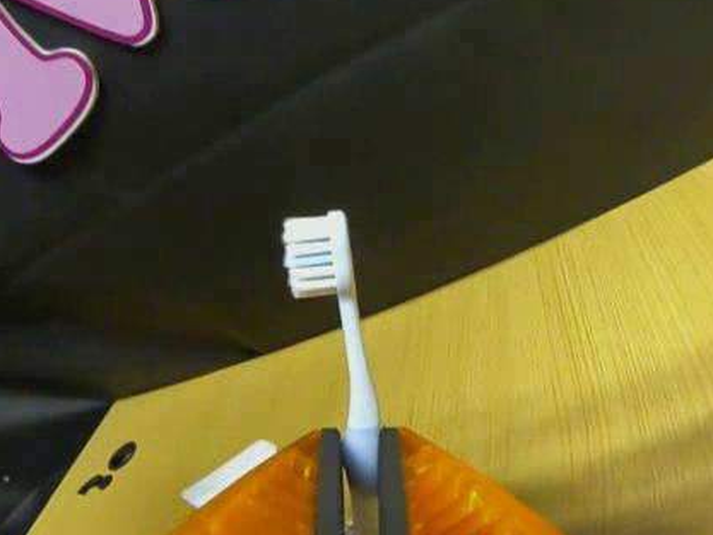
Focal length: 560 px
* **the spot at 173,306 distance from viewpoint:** 530 mm
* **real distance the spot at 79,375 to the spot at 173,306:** 278 mm
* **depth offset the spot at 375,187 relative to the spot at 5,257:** -98 mm
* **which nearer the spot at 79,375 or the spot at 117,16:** the spot at 117,16
